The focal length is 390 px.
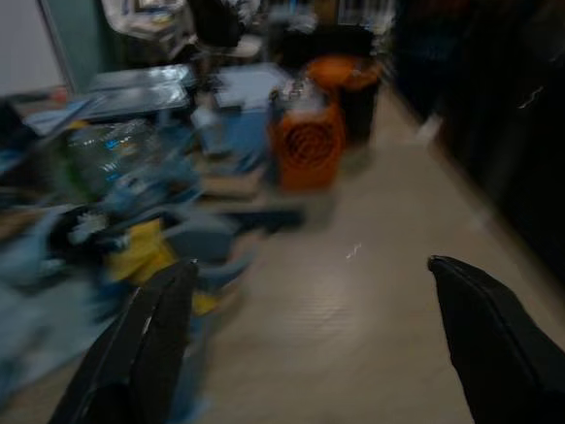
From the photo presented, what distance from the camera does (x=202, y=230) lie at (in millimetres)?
261

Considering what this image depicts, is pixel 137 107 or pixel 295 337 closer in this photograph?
pixel 295 337

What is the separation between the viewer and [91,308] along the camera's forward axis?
23.8 cm

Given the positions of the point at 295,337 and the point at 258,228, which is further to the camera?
the point at 258,228

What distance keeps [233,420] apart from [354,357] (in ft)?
0.238

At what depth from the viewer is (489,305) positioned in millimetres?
80

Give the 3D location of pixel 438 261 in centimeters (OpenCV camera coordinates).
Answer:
(4.2, 1.3, 10.6)

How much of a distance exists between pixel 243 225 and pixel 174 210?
2.41 inches

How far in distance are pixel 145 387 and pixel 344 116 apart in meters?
0.402

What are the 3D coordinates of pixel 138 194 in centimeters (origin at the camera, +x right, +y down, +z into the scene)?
(-10.9, -1.3, 29.7)

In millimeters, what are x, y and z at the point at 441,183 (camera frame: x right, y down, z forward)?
(155, -28, 386)

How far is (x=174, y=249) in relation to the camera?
25.3cm

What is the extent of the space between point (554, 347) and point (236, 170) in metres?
0.355

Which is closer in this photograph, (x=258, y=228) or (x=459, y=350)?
(x=459, y=350)

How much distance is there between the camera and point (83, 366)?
69 millimetres

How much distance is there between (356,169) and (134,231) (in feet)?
0.803

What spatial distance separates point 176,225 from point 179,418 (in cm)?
12.1

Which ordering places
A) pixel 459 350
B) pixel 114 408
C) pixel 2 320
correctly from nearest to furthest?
1. pixel 114 408
2. pixel 459 350
3. pixel 2 320

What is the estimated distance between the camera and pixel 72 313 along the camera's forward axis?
233 mm

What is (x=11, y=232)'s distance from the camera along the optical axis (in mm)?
250

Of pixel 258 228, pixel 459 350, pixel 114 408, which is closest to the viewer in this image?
pixel 114 408

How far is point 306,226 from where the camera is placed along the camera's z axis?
0.324 m

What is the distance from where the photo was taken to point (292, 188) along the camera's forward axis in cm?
36.8
